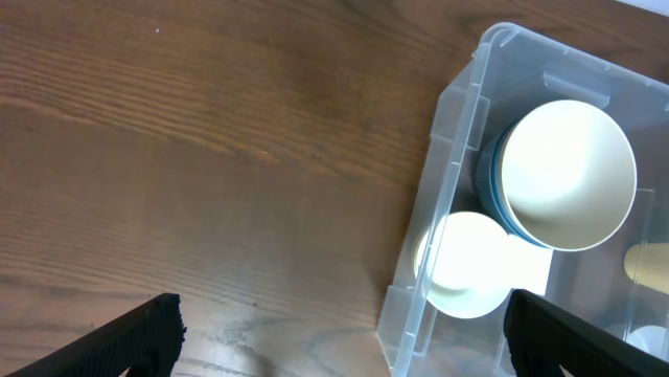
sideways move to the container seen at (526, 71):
219 millimetres to the right.
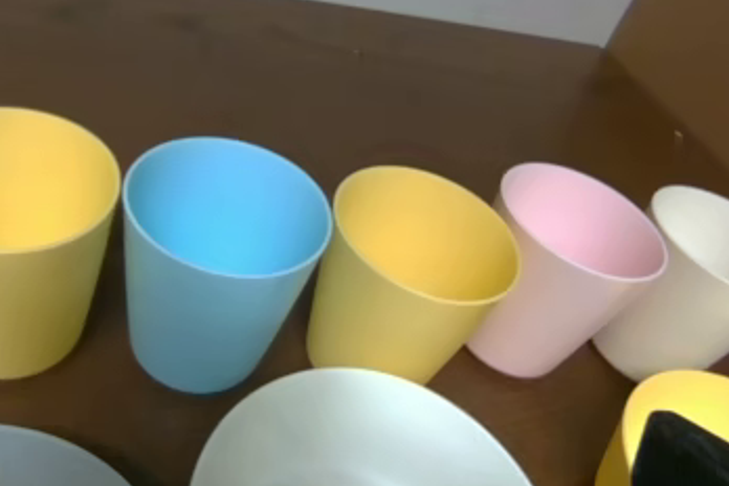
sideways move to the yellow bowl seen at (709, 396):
174 millimetres to the right.
